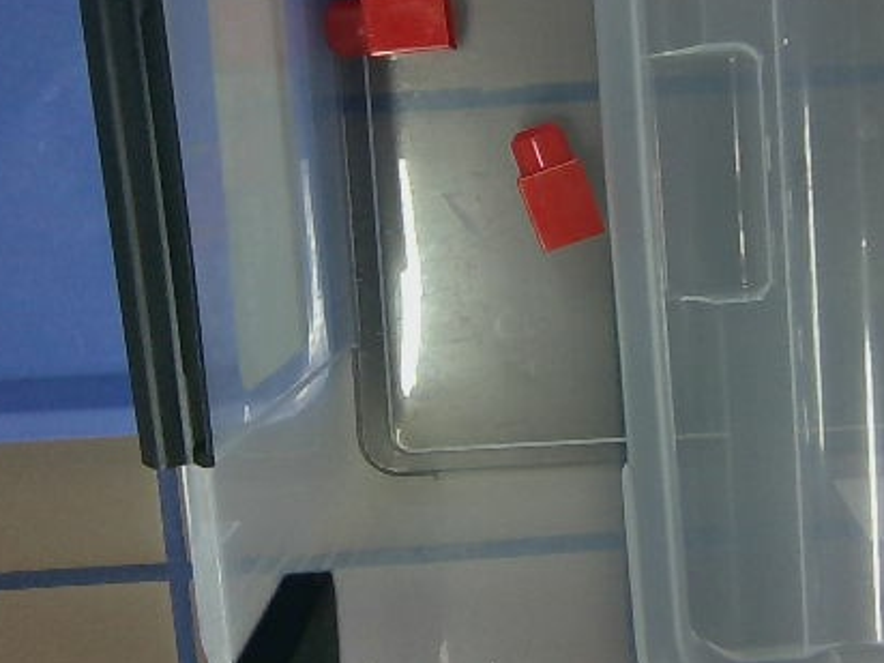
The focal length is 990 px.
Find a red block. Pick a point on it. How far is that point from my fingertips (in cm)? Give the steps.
Where the fingertips would meet: at (634, 588), depth ≈ 16.0 cm
Red block: at (554, 183), depth ≈ 46.3 cm
Forward = object depth − fingertip depth = 46.3 − 16.0 = 30.3 cm
Right of the fingertips ≈ -1.4 cm
Down from the fingertips ≈ -8.0 cm
Total distance = √(forward² + right² + down²) = √(30.3² + (-1.4)² + (-8.0)²) = 31.4 cm
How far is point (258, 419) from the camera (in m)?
0.37
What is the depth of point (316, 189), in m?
0.46
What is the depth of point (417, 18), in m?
0.45
